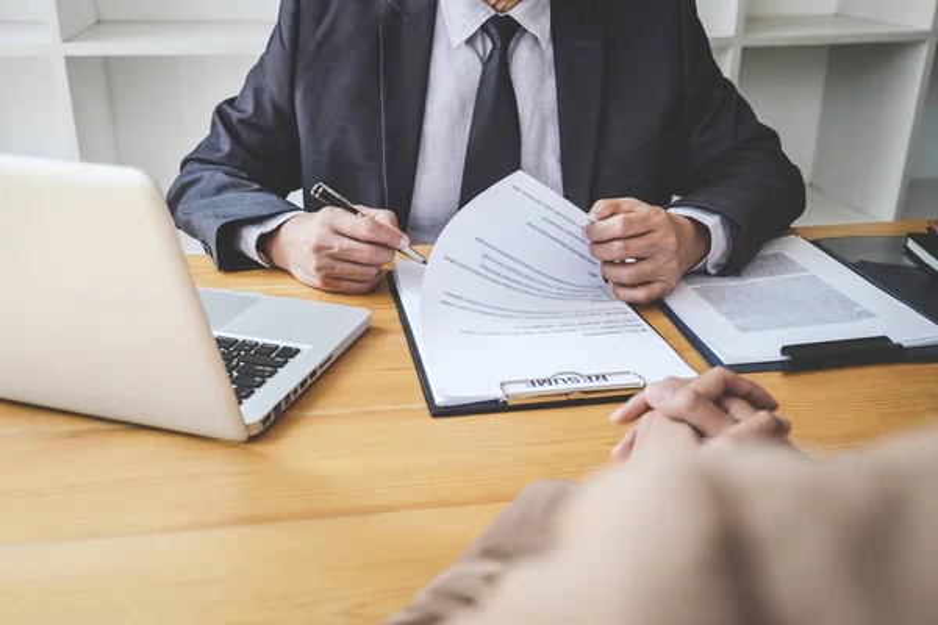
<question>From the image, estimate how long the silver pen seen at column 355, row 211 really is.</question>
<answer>12.8 centimetres</answer>
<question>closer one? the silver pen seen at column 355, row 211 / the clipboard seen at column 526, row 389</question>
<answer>the clipboard</answer>
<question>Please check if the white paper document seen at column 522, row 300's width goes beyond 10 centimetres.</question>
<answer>yes</answer>
